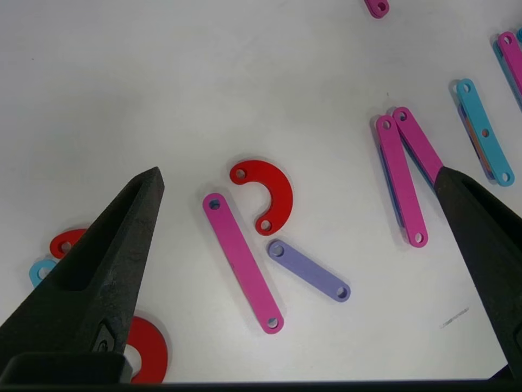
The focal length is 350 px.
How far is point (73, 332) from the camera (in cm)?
6.6
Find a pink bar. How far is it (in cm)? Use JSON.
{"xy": [232, 243], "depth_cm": 29.6}
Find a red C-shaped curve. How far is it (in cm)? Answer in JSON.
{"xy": [259, 172], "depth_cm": 31.1}
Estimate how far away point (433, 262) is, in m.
0.347
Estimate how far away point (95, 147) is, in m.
0.288
